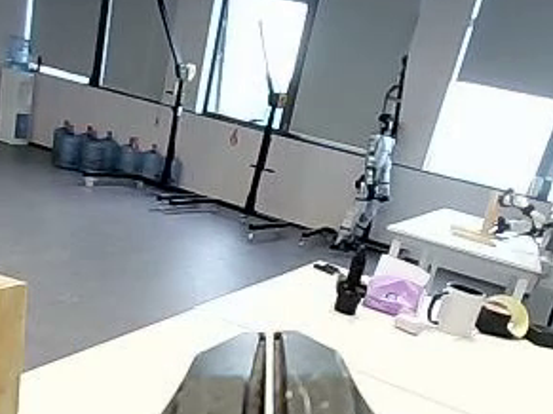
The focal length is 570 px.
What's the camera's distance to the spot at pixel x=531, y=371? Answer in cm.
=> 101.5 centimetres
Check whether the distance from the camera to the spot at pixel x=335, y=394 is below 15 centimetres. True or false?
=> true
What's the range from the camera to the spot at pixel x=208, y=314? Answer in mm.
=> 940 millimetres
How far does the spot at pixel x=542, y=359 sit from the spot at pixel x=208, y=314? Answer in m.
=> 0.679 metres
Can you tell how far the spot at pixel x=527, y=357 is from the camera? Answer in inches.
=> 42.9 inches
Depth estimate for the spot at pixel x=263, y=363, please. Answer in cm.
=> 8.0 centimetres
